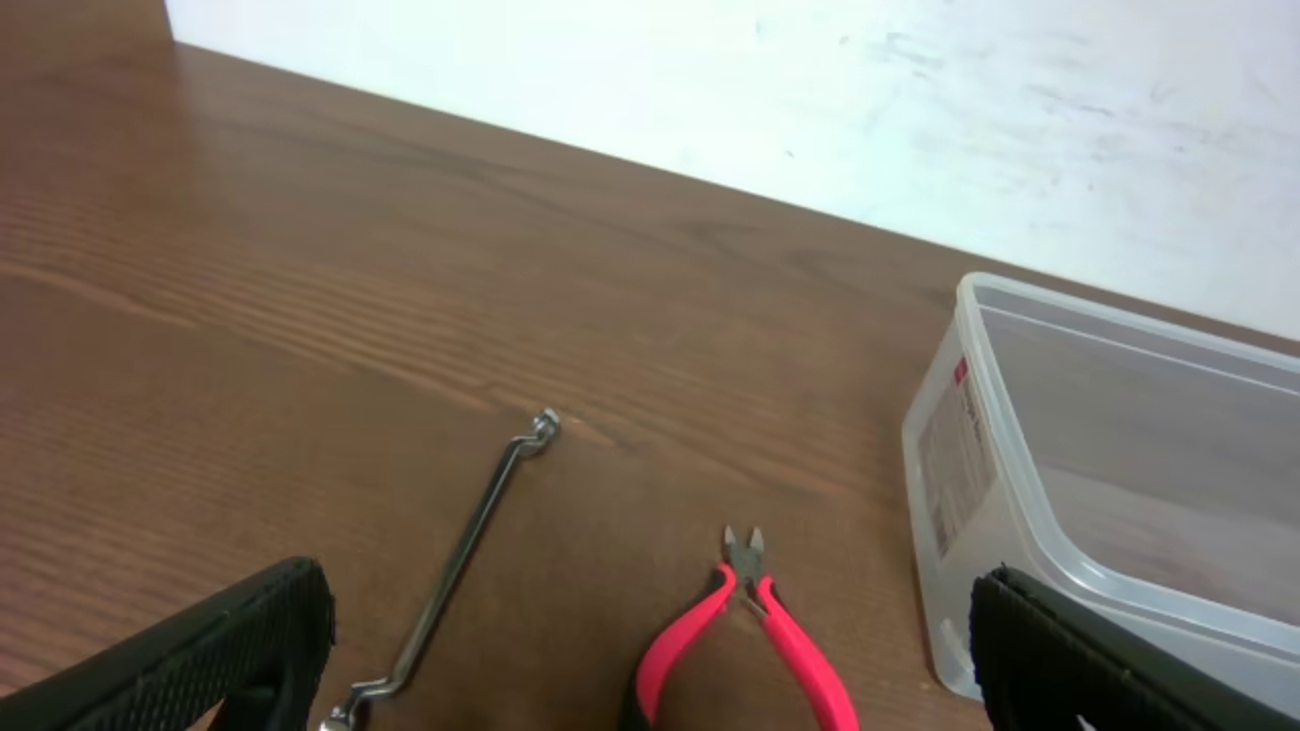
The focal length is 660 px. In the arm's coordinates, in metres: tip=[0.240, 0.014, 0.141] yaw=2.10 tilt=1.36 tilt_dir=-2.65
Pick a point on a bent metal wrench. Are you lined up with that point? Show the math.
Bent metal wrench: pixel (472, 539)
Spot straight below the gripper: below the picture
Error right in the picture ≈ -0.046 m
Error up in the picture ≈ 0.116 m
Picture right, in the arm's axes = (cos(yaw), sin(yaw)) = (cos(2.10), sin(2.10)) = (-0.505, 0.863)
Picture up, in the arm's axes = (-sin(yaw), cos(yaw)) = (-0.863, -0.505)
Move = error right × picture right + error up × picture up = -0.046 × (-0.505, 0.863) + 0.116 × (-0.863, -0.505) = (-0.077, -0.098) m
Goal = tip + move = (0.240, 0.014) + (-0.077, -0.098) = (0.163, -0.084) m
Length of the move = √((-0.077)² + (-0.098)²) = 0.125 m
Lined up (within 0.02 m)? 0.125 ≥ 0.02, so no
